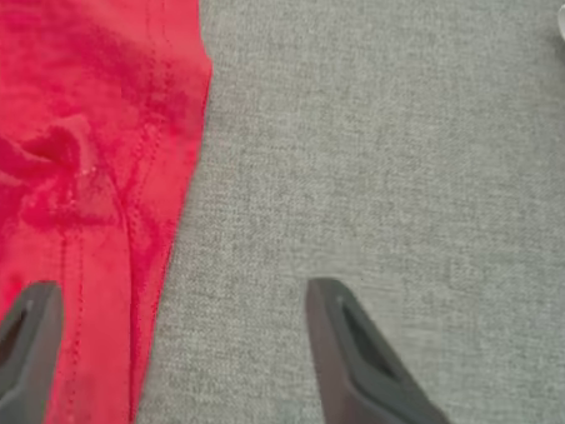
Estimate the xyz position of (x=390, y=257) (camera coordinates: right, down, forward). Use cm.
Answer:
(2.9, 1.3, 17.9)

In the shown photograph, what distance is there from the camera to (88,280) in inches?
5.94

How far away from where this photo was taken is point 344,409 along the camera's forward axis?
87mm

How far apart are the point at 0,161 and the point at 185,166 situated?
0.168 feet

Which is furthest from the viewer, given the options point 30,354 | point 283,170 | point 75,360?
point 283,170

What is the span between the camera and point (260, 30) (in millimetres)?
215

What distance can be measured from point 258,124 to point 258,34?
0.128ft

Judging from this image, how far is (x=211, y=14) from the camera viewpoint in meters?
0.21

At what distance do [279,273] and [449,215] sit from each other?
2.16 inches

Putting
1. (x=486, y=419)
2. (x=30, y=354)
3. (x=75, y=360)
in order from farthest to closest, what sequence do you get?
(x=486, y=419), (x=75, y=360), (x=30, y=354)

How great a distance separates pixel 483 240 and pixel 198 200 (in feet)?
0.27

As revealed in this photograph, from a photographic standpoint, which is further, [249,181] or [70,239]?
[249,181]

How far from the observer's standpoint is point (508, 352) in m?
0.17

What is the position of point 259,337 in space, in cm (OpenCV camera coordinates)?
(-0.6, 3.2, 15.9)

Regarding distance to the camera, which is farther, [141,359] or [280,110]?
[280,110]

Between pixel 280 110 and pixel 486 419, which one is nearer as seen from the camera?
pixel 486 419

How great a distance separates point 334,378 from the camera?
0.302 feet

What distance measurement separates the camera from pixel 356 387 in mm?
85

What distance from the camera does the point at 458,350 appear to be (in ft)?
0.56

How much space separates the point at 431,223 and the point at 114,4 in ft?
0.40

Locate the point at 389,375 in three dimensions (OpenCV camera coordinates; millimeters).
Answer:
(15, 23, 89)

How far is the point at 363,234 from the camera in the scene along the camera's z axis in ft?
0.59

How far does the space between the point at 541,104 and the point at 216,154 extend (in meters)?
0.11
